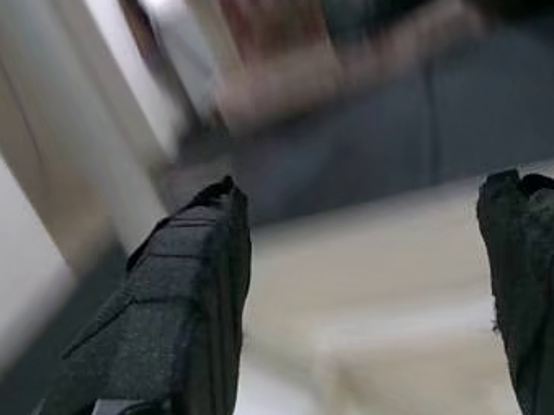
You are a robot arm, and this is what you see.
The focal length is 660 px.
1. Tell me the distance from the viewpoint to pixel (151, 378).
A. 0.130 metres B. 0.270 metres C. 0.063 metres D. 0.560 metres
C
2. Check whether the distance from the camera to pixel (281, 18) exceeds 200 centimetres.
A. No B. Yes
A
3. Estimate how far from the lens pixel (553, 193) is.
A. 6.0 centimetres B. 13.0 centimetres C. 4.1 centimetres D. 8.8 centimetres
D
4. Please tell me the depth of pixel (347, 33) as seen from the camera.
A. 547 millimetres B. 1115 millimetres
B
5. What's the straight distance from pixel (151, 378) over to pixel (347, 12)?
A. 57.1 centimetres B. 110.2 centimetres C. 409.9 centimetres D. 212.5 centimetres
B
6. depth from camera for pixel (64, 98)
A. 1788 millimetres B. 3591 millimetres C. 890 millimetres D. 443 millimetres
D
